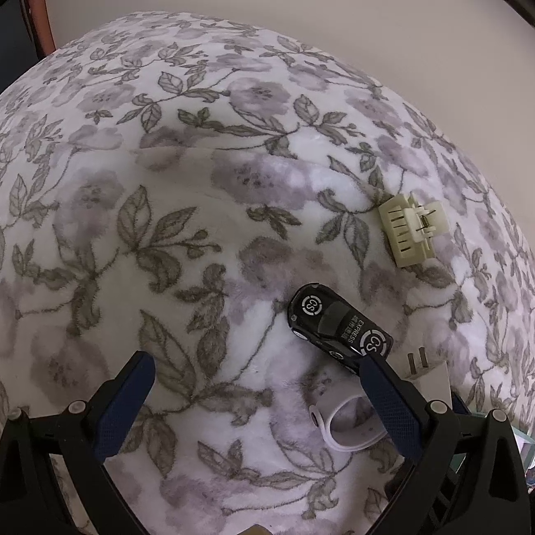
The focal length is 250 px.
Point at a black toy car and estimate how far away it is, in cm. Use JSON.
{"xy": [339, 323], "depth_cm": 13.6}
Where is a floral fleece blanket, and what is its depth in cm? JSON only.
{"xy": [158, 231], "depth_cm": 15.7}
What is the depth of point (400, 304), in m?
0.169
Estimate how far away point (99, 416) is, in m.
0.062
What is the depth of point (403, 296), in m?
0.170
